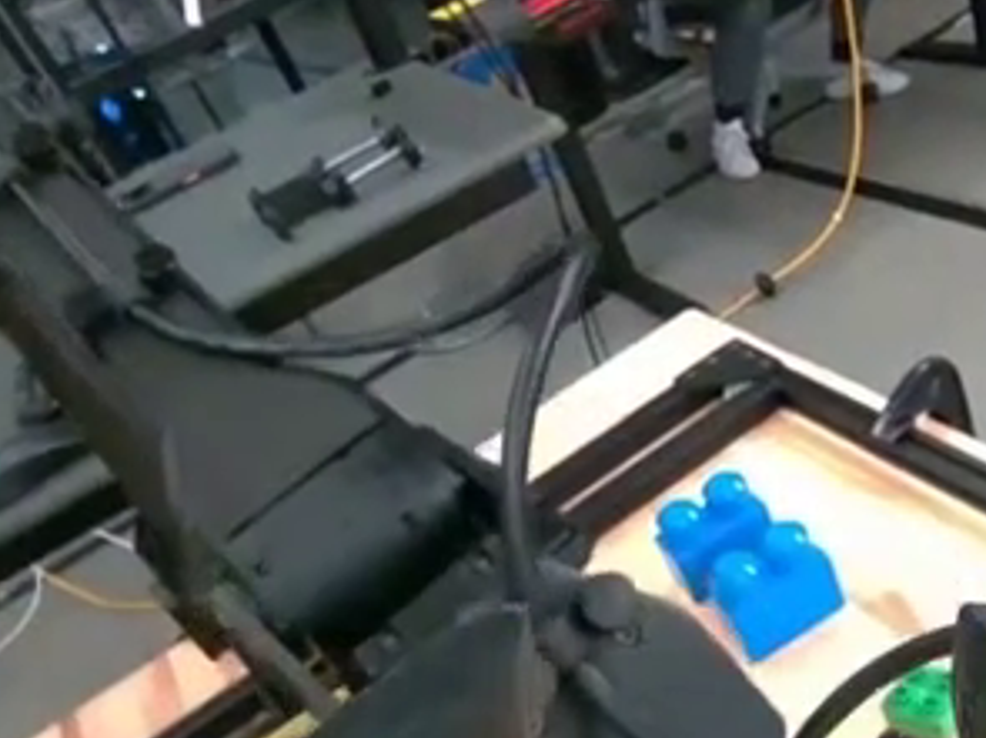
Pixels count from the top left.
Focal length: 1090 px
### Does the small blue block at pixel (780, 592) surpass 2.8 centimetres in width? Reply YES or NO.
YES

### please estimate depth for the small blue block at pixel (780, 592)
approximately 58.2 centimetres

